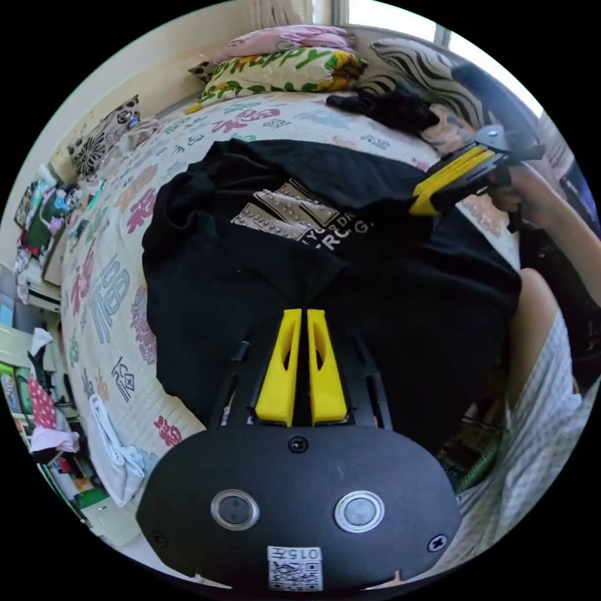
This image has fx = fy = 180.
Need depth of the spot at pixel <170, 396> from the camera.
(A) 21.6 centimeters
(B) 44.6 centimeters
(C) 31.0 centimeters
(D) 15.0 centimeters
A

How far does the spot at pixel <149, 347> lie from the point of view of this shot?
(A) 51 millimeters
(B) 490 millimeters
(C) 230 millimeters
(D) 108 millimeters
C

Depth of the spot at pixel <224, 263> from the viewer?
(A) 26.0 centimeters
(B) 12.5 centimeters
A

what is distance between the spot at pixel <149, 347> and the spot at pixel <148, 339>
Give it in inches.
0.6 inches.

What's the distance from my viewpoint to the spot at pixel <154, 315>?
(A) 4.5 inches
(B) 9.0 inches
B

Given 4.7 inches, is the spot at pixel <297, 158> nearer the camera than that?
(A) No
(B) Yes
A

